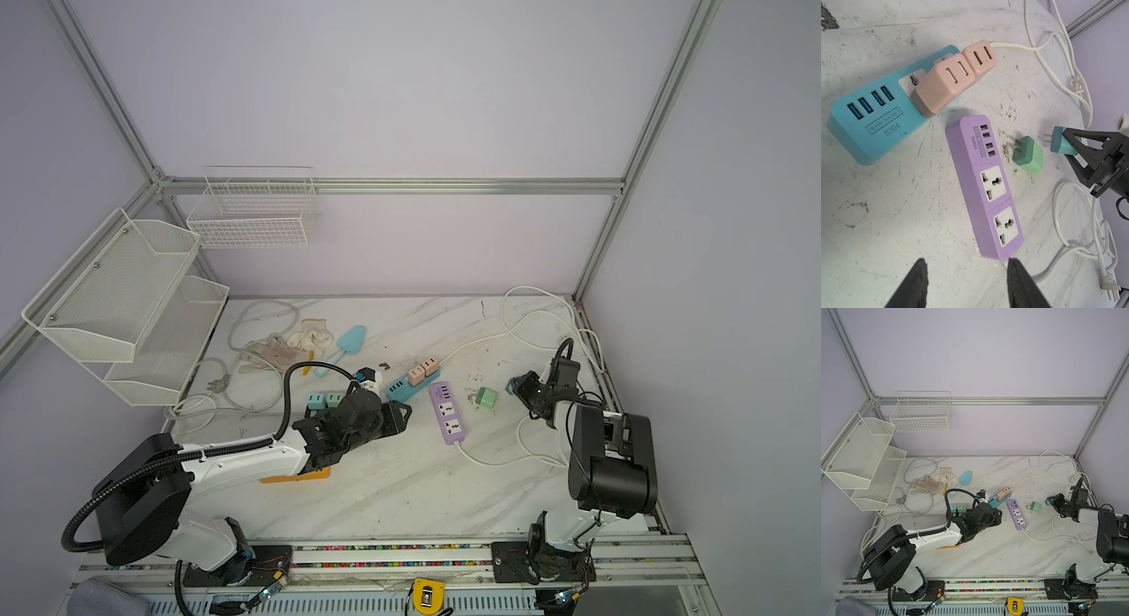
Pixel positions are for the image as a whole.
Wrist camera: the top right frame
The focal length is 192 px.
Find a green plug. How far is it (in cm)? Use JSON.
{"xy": [1028, 155], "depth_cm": 29.1}
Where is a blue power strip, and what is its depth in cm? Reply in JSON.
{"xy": [876, 120], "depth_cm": 15.6}
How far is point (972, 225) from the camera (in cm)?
23.1
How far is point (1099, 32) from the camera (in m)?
0.571
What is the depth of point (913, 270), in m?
0.084
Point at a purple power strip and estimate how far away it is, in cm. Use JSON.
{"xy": [985, 185], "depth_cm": 21.8}
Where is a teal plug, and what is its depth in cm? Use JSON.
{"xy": [1058, 138], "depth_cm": 34.1}
